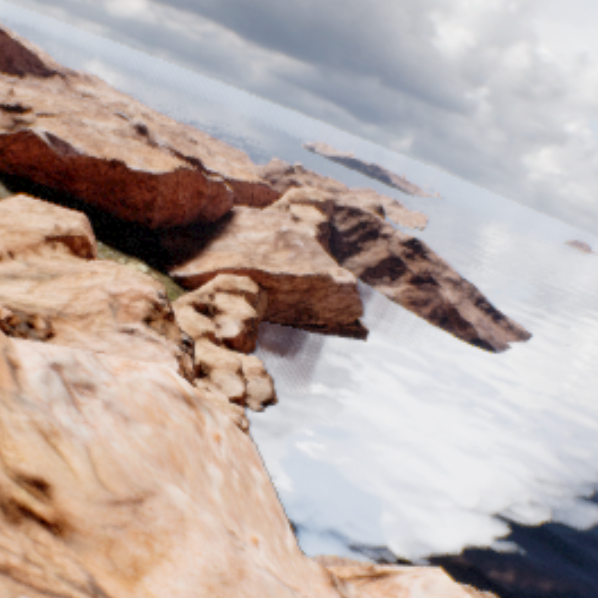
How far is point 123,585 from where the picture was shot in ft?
26.5

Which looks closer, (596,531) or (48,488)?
(48,488)

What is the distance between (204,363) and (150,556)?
50.3m

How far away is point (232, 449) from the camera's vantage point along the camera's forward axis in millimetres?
16154

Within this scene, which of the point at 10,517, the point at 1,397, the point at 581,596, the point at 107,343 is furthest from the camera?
the point at 581,596

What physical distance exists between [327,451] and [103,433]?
169 ft

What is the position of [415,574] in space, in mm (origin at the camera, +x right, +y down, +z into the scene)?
(2631, 6560, 17405)

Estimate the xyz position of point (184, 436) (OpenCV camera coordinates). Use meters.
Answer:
(-2.32, 2.75, 14.03)

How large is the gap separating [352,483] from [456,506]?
10200 mm

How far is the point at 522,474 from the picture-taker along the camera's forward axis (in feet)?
246

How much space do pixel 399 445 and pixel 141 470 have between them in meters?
59.7

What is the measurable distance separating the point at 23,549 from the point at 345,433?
197ft

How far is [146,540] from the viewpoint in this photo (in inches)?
378

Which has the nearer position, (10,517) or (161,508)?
(10,517)

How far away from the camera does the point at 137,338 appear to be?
1827 inches

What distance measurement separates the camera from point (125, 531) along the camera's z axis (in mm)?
9438

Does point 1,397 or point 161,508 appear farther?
point 161,508

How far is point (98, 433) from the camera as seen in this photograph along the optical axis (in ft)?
37.2

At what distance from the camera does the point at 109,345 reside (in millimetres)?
45422

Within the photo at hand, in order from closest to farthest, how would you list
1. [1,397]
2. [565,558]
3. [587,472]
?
[1,397] → [565,558] → [587,472]

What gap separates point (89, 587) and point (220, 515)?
21.0 ft

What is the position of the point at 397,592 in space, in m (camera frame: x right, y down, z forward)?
(2.09, 6.62, 16.40)

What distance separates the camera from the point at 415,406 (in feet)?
262
